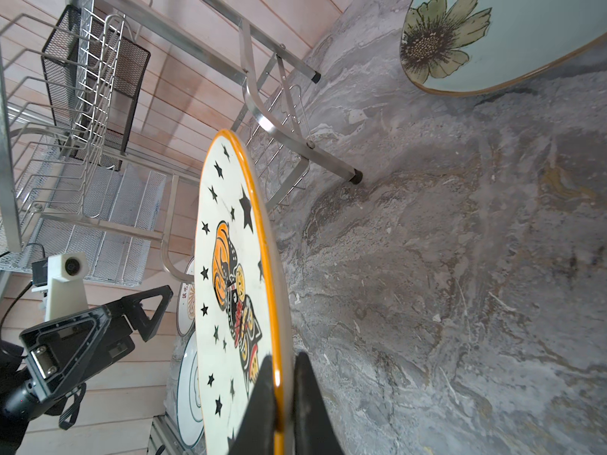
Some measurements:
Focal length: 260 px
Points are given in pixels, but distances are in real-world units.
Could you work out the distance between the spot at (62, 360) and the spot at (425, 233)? 14.4 inches
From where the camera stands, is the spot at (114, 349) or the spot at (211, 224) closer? the spot at (211, 224)
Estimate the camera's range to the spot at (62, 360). 9.2 inches
